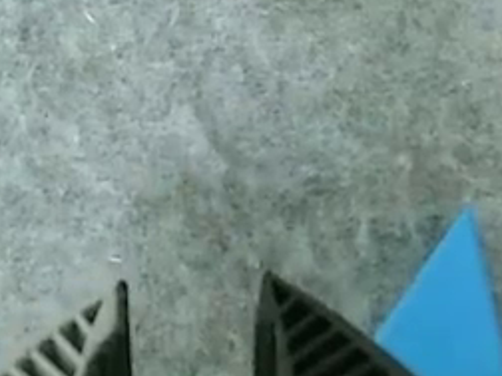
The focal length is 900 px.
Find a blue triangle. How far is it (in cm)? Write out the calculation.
Pixel: (441, 331)
Endpoints: (383, 324), (492, 300)
Apparent size = √((492 - 383)² + (324 - 300)²) = 112 px
True size ≈ 2.0 cm
Depth = focal length · true size / apparent size = 900 · 2.0 / 112 = 16.1 cm
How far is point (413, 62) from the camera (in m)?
0.19
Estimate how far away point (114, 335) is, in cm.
11.9
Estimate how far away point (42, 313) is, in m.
0.18
